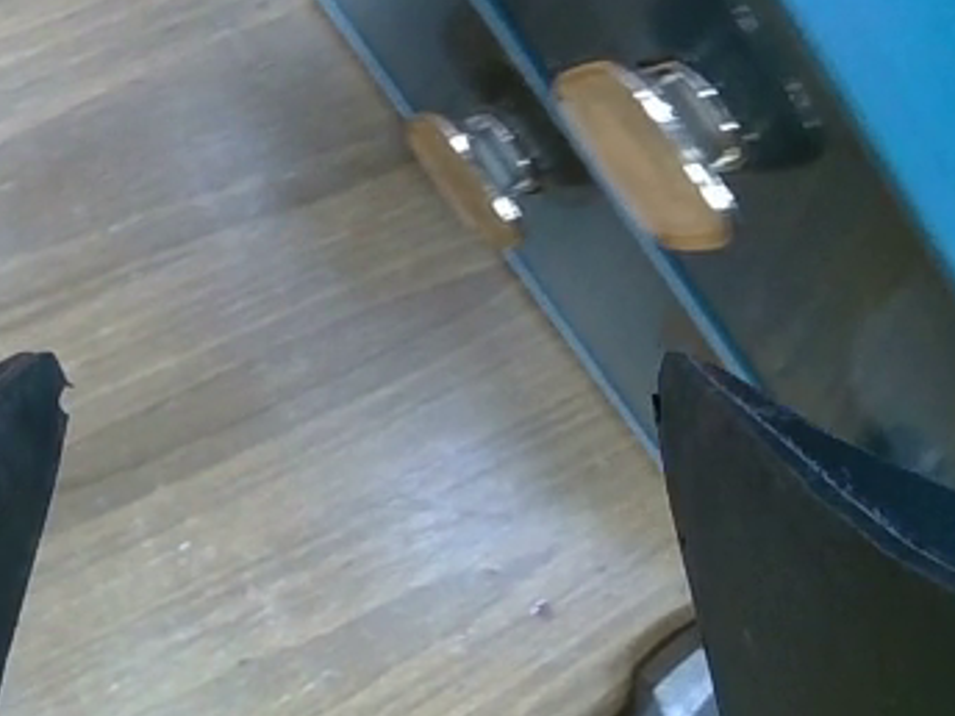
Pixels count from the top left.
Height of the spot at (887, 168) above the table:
6.3 inches
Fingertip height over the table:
5.6 inches
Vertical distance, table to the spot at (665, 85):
5.1 inches
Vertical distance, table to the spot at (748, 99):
5.5 inches
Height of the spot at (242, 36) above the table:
0.0 inches
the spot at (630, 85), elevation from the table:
5.2 inches
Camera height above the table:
11.3 inches
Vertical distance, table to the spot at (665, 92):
5.1 inches
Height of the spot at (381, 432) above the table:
0.0 inches
